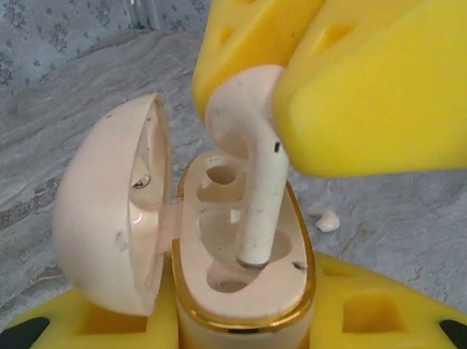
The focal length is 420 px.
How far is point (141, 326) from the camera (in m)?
0.067
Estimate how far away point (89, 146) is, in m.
0.068
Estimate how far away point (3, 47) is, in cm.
61.5
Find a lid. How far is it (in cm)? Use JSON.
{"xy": [113, 193], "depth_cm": 6.1}
